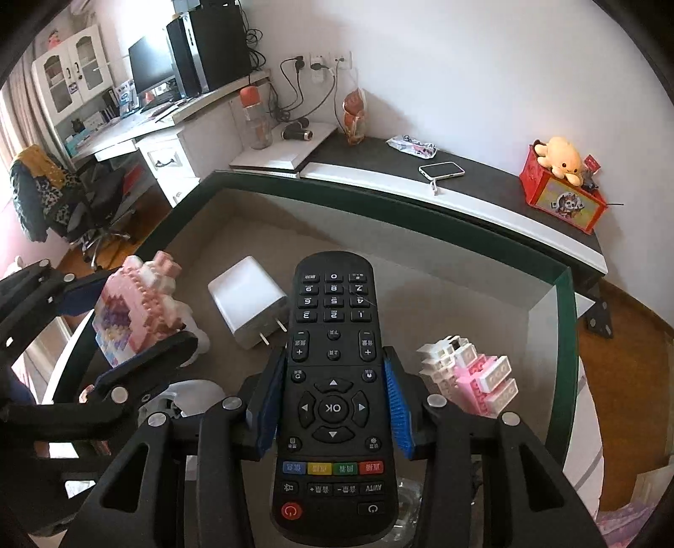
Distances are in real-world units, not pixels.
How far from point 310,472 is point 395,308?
116mm

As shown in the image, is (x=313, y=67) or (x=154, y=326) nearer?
(x=154, y=326)

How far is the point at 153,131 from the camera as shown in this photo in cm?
62.5

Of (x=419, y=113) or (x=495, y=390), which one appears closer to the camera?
(x=495, y=390)

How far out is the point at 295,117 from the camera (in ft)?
3.130

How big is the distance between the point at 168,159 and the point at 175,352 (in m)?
0.922

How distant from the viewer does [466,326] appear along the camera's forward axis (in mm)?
153

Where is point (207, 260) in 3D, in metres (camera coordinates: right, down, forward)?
(-0.101, -0.023, 0.195)

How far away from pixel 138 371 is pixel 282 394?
0.058 meters

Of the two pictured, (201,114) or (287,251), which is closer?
(287,251)

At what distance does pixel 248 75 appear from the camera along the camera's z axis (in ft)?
2.396

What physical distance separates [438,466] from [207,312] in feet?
0.559

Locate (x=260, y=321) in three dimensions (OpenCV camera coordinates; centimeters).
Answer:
(-4.1, 1.9, 14.5)

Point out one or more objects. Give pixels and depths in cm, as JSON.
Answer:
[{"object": "white charger", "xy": [247, 302], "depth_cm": 14.5}, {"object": "black remote", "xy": [333, 380], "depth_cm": 9.7}]

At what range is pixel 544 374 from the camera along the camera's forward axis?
0.341ft

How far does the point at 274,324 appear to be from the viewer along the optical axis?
15.3 cm

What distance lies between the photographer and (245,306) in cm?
14.4

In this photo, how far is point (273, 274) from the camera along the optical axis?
186 millimetres
